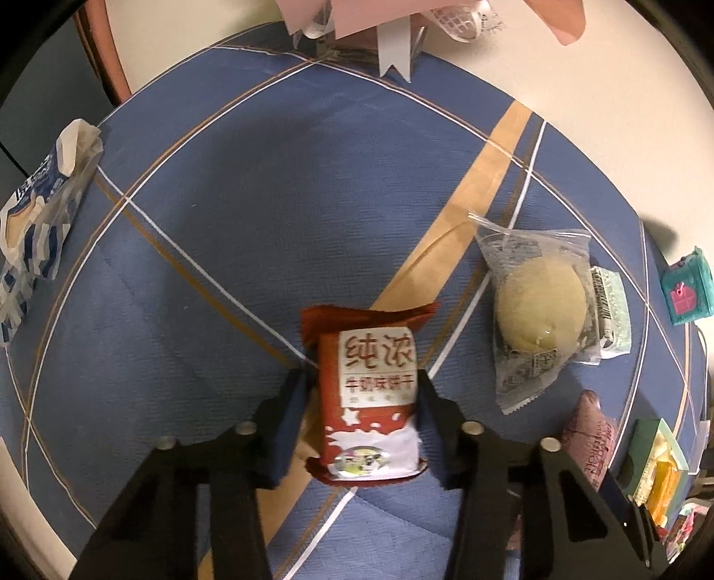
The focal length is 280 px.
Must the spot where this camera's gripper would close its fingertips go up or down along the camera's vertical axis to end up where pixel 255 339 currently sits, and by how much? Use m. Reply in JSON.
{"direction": "up", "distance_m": 0.019}

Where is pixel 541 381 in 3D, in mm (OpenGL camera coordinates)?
(97, -39, -115)

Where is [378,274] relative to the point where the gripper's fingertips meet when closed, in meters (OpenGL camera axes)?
(0.012, 0.051, -0.009)

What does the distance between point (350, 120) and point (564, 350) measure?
0.667 feet

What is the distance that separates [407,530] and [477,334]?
0.113 m

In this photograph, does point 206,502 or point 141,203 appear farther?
point 141,203

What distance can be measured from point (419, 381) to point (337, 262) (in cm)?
7.1

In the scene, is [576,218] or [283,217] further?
[576,218]

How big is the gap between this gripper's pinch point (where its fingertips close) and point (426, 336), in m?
0.041

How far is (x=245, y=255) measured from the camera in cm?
13.4

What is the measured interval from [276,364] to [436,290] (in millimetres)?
89

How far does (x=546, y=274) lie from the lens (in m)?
0.108

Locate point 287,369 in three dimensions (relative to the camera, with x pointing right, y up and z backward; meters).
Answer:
(-0.032, -0.029, -0.122)

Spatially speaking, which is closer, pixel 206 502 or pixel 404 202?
pixel 206 502

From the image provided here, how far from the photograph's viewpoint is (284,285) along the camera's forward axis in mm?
132

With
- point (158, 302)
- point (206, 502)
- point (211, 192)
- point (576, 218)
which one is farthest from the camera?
point (576, 218)

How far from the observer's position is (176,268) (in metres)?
0.128

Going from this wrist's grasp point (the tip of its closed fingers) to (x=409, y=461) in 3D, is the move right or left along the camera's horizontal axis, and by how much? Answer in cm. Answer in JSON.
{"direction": "right", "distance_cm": 2.2}

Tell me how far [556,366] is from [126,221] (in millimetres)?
276

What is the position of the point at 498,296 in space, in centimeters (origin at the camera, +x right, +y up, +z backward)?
(7.4, 0.5, -12.8)

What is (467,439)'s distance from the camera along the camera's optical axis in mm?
72

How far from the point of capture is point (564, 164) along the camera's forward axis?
19.3 cm

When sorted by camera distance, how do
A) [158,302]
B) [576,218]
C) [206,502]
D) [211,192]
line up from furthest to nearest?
1. [576,218]
2. [211,192]
3. [158,302]
4. [206,502]

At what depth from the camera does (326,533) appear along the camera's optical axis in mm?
102

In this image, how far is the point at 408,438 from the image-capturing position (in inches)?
3.83

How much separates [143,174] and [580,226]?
1.179 ft

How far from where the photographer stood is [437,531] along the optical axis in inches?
4.18
